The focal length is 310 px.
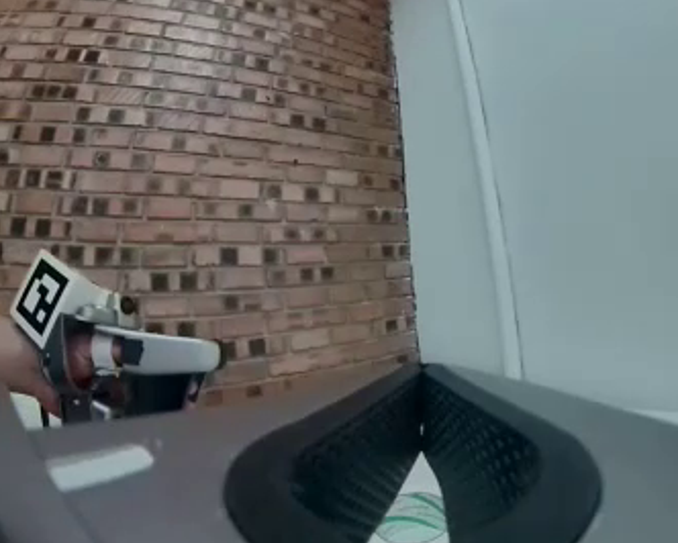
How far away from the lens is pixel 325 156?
93.9 centimetres

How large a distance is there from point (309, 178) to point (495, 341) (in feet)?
2.287

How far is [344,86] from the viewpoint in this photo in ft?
3.172

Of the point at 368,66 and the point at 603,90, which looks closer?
the point at 603,90

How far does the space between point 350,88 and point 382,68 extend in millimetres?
197

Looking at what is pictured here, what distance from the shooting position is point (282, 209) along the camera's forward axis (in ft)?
2.918

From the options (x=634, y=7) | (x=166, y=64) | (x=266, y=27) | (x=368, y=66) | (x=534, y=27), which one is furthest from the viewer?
(x=368, y=66)

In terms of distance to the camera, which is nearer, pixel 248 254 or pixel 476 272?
pixel 476 272

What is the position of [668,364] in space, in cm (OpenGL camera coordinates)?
(52.4, -19.0, -32.8)

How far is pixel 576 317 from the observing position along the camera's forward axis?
1.620ft

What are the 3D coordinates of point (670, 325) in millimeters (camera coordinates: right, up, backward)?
(522, -120, -323)

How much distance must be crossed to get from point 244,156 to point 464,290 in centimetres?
72.5

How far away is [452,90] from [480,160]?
0.922 ft

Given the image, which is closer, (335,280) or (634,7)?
(634,7)

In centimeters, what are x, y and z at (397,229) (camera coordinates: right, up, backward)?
(19.4, 14.0, -102.4)

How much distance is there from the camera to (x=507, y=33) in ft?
1.793

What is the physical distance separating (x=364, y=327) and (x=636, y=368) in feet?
2.373

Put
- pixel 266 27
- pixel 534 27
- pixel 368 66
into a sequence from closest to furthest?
pixel 534 27 < pixel 266 27 < pixel 368 66

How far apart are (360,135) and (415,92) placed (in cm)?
25.6

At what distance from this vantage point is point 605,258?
1.394 ft

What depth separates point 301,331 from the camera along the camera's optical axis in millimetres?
898

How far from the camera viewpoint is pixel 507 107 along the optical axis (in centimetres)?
58.9

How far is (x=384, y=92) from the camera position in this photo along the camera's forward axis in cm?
102.8
